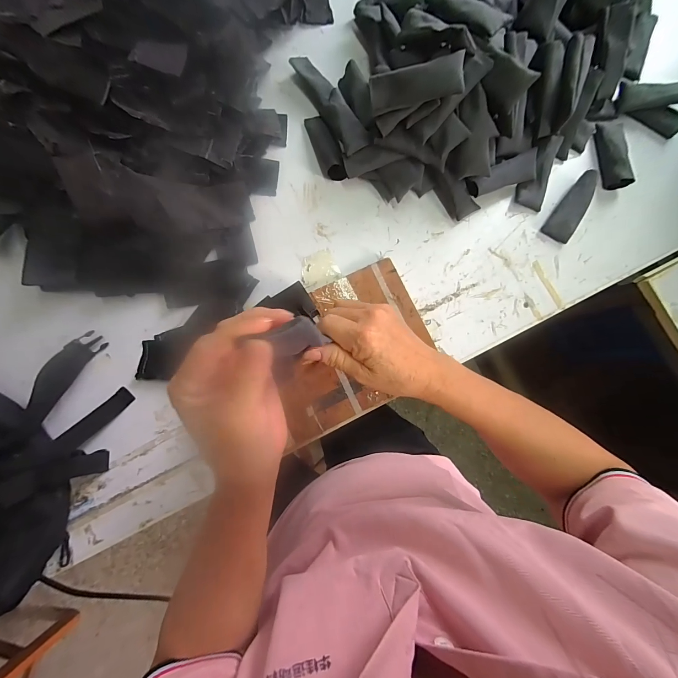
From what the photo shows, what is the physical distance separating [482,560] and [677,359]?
49.7 cm

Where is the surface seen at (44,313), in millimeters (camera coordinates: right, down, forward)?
(-417, -36, 435)

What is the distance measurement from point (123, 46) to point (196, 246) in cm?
21.2

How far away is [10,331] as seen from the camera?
0.435 metres

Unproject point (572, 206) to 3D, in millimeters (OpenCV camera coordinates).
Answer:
(338, -191, 443)

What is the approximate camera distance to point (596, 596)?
0.606ft

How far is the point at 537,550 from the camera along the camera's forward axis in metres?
0.224

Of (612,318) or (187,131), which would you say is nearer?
(187,131)

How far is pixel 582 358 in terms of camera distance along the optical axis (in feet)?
2.579

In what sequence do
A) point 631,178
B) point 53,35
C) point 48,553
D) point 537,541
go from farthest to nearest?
1. point 631,178
2. point 48,553
3. point 53,35
4. point 537,541

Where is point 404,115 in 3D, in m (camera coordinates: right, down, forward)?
(0.081, -0.274, 0.376)

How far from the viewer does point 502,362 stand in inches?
41.89

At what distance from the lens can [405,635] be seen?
0.186m

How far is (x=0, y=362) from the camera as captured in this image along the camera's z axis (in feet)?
1.384

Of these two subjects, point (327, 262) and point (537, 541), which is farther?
point (327, 262)

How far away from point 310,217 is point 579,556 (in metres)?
0.461

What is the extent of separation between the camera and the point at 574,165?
0.473 meters

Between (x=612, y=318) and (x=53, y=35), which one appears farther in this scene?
(x=612, y=318)

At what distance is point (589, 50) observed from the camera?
1.328ft

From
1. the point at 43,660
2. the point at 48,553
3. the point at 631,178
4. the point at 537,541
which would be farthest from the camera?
the point at 43,660

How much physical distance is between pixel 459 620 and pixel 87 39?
61.5cm

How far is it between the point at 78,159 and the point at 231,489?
0.390m

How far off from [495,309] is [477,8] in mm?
359
